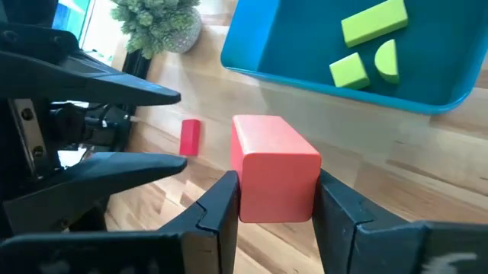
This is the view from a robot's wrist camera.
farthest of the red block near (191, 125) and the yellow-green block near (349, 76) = the red block
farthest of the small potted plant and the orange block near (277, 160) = the small potted plant
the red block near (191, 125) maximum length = 5.9 cm
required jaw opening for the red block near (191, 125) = 3.2 cm
